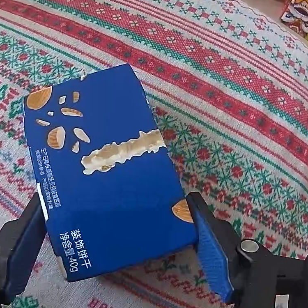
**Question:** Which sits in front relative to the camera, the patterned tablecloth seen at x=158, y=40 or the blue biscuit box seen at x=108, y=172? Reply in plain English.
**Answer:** Going with the blue biscuit box.

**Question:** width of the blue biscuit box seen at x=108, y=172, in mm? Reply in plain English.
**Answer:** Looks like 57 mm.

